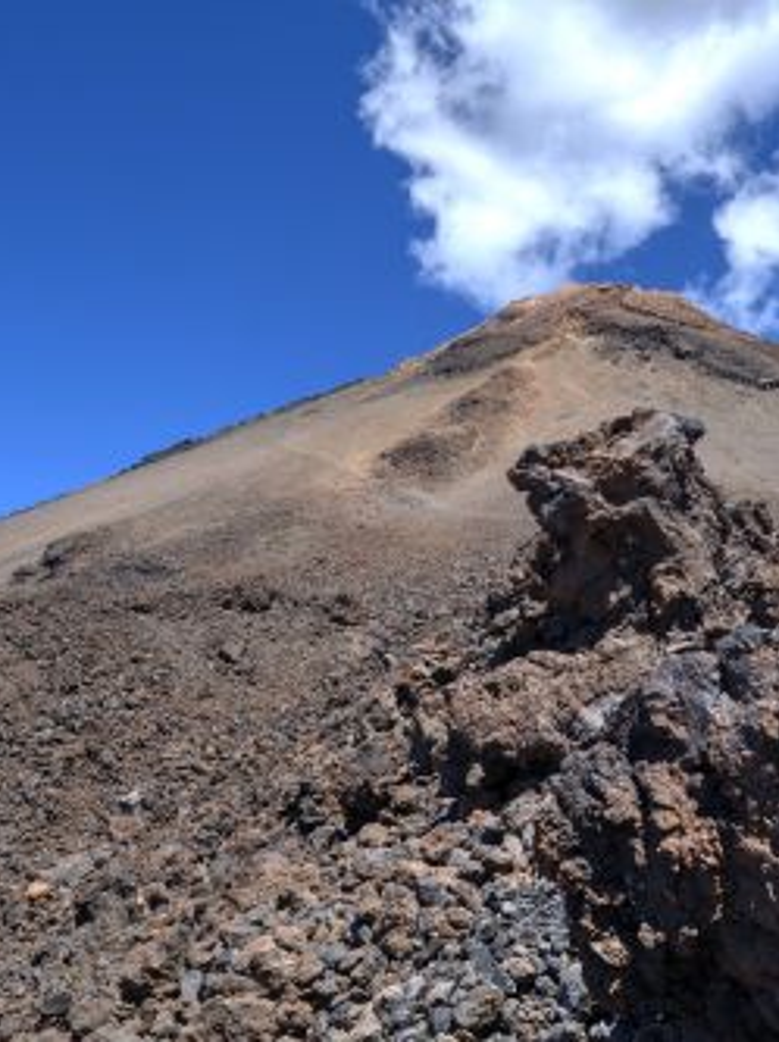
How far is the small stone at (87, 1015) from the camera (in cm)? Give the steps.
Endpoints: (66, 1017), (112, 1017)
True span ~ 25.3 cm
Span in pixels = 112 - 66 = 46 px
Focal length ~ 1480 px
Distance from the camera = focal length * true span / span in pixels = 1480 * 25.3 / 46 = 814.0 cm
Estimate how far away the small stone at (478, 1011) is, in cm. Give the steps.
Endpoints: (453, 1011), (503, 1011)
True span ~ 22.0 cm
Span in pixels = 503 - 453 = 50 px
Distance from the camera = focal length * true span / span in pixels = 1480 * 22.0 / 50 = 651.2 cm
